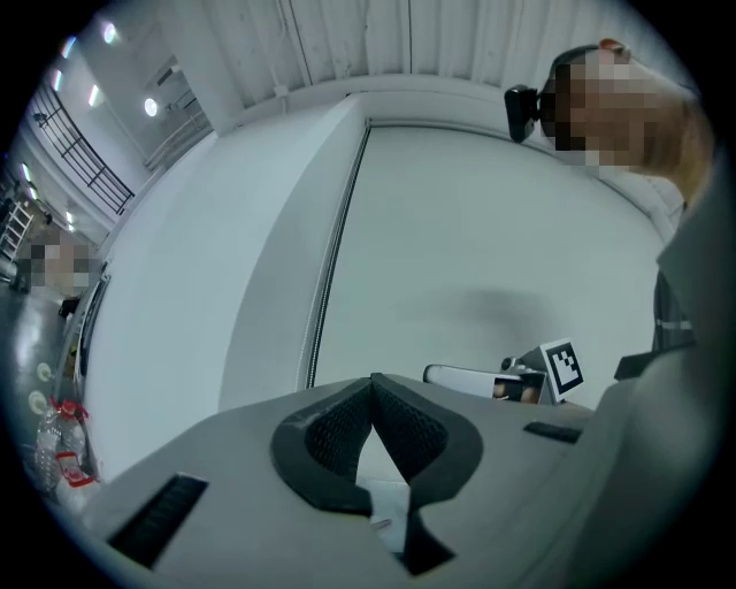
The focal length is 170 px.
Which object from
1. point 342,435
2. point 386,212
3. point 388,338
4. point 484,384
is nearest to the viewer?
point 342,435

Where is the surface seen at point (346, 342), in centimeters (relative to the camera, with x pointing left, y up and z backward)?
(4.7, -10.5, -36.3)

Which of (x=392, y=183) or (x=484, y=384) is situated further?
(x=392, y=183)

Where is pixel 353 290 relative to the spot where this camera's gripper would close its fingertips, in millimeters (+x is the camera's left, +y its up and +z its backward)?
(44, 60, -299)

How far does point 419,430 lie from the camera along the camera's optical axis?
62 millimetres

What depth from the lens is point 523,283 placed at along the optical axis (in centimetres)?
35.9

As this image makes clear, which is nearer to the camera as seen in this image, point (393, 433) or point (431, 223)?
point (393, 433)

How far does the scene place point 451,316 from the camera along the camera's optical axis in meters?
0.36

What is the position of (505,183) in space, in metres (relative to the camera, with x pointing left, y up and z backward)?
(-0.536, 0.432, -0.507)

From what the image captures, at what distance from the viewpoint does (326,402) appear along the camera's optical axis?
0.224 ft

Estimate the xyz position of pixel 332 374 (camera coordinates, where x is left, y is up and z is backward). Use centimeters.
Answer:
(7.5, -17.1, -34.0)

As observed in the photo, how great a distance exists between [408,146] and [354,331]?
0.84 m

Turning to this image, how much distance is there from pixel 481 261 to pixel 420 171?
0.42 metres

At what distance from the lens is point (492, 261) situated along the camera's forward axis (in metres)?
0.39

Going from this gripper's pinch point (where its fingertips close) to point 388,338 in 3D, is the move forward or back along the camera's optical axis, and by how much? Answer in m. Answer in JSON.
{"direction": "forward", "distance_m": 0.246}

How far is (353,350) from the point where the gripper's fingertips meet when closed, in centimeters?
25.7

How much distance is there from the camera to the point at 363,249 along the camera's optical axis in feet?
1.48

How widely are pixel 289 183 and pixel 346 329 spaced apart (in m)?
0.32

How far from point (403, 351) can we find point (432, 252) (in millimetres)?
256

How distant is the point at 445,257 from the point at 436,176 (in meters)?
0.37

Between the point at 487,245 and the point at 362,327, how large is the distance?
0.40 metres

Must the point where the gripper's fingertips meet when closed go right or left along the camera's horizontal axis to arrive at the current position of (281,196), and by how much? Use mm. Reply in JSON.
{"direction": "left", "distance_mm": 165}

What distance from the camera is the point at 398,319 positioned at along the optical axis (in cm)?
37.0

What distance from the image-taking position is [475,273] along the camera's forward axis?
38.8 cm

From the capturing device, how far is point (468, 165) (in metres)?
0.56

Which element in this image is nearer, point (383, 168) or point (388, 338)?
point (388, 338)

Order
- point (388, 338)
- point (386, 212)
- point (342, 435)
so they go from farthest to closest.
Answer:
1. point (386, 212)
2. point (388, 338)
3. point (342, 435)
